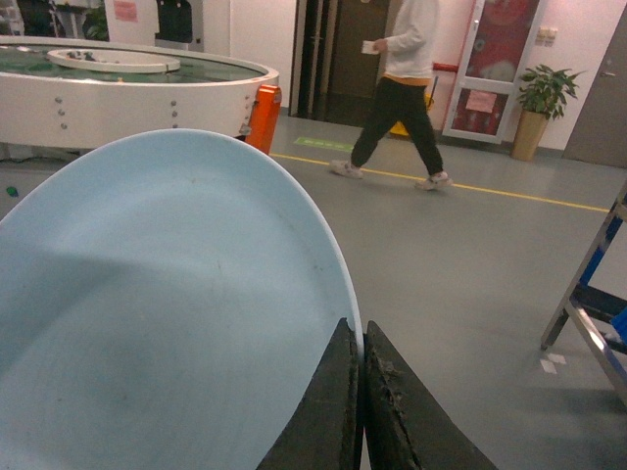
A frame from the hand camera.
**the camera and the steel shelf leg at (x=560, y=318) more than 700 millimeters apart? Reply YES or NO.**
YES

**Could you work out the distance between the blue tray at (x=168, y=313) and pixel (x=95, y=168)?**
Around 66 millimeters.

**How far is the blue tray at (x=168, y=313) from where the picture was taken?**
Depth: 142 millimeters.

**how far between the steel shelf leg at (x=560, y=318) and pixel (x=348, y=388)**
~1770 millimeters

